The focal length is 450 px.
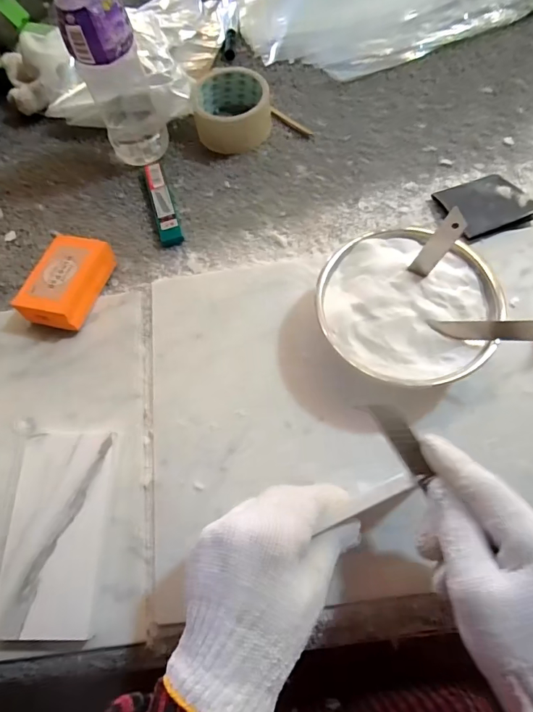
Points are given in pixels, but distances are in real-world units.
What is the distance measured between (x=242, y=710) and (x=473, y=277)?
1.131 feet

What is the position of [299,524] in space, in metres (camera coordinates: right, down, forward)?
(0.019, 0.098, 0.263)

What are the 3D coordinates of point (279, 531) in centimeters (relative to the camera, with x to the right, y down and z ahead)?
(0.7, 9.8, 25.4)

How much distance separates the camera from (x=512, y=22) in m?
0.590

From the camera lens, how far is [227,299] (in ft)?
1.446

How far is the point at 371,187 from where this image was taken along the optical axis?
1.629 feet

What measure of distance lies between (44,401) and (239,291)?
0.208 m

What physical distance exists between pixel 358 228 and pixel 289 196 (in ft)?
0.290

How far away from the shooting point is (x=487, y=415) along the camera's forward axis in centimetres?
37.4

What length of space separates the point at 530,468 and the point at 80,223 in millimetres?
505

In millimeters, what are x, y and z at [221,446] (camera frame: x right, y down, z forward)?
(-38, 77, 383)

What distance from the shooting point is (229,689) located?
0.226 metres

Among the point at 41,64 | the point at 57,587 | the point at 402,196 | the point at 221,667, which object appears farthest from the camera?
the point at 41,64

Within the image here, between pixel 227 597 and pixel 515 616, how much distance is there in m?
0.146

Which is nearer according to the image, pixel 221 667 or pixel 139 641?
pixel 221 667

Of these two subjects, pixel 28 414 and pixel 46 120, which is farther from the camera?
pixel 46 120

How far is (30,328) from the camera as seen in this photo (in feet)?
1.451

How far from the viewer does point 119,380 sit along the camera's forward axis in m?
0.418

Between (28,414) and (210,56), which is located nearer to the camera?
(28,414)

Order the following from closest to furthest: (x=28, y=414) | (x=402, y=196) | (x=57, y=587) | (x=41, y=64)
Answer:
(x=57, y=587)
(x=28, y=414)
(x=402, y=196)
(x=41, y=64)

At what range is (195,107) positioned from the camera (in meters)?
0.523

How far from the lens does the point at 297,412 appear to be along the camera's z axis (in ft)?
1.296

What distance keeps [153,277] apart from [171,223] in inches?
2.48
